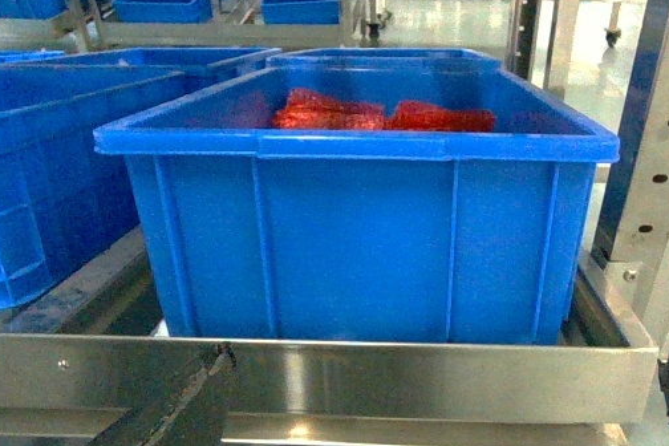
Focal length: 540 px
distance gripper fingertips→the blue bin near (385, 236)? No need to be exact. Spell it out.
Twenty-eight centimetres.
